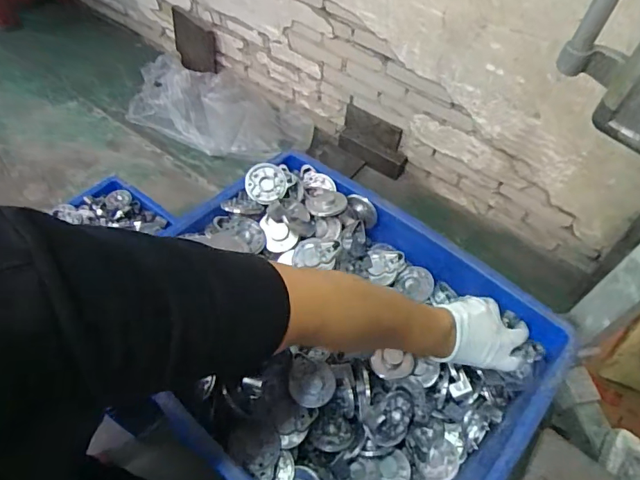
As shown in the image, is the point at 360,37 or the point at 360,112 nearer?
the point at 360,37

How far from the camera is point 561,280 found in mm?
1549

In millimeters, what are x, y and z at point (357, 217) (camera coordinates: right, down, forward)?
(60, -36, 721)

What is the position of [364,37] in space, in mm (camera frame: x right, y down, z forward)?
(141, -642, 1435)

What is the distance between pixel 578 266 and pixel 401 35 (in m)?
0.93

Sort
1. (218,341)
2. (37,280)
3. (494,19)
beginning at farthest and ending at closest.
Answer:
(494,19)
(218,341)
(37,280)

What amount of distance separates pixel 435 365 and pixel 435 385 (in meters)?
0.03

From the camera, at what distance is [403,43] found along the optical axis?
1369 millimetres

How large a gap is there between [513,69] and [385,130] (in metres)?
0.52

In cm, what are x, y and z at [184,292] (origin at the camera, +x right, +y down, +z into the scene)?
(-8.9, 3.4, 29.7)

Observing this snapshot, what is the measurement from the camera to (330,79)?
5.378ft

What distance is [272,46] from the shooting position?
1.69m

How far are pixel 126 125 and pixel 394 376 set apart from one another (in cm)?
157.4

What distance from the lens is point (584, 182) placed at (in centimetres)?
129.6

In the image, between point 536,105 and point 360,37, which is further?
point 360,37

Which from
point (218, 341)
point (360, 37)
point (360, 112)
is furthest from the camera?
point (360, 112)

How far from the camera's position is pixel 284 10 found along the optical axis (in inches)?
60.75

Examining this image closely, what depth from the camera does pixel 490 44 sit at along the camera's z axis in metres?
1.20

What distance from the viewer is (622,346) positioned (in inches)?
47.94

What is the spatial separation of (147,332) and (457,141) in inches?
54.49

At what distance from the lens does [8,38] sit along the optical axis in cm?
198.7

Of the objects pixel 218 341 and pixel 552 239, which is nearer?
pixel 218 341

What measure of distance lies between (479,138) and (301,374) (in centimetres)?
109.0
